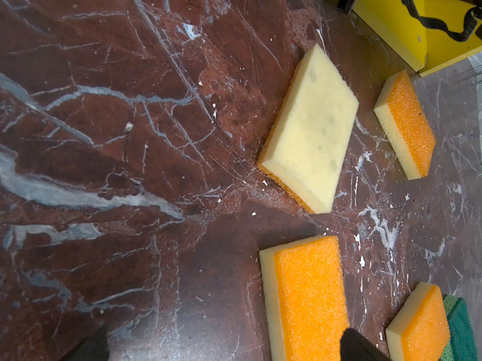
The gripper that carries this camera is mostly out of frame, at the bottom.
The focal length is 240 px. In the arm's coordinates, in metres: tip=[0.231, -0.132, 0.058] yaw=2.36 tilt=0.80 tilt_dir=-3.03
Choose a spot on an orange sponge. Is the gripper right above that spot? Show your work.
Orange sponge: at (308, 319)
Spot straight below the gripper: (173, 312)
Error right in the picture ≈ 0.095 m
Error up in the picture ≈ -0.015 m
Picture right, in the arm's axes = (cos(yaw), sin(yaw)) = (cos(2.36), sin(2.36)) = (-0.710, 0.704)
Picture up, in the arm's axes = (-sin(yaw), cos(yaw)) = (-0.704, -0.710)
Move = error right · picture right + error up · picture up = 0.095 · (-0.710, 0.704) + (-0.015) · (-0.704, -0.710) = (-0.057, 0.078) m
Goal = tip + move = (0.231, -0.132) + (-0.057, 0.078) = (0.174, -0.054) m
Length of the move = √((-0.057)² + 0.078²) = 0.097 m
Lined up (within 0.02 m)? 0.097 ≥ 0.02, so no
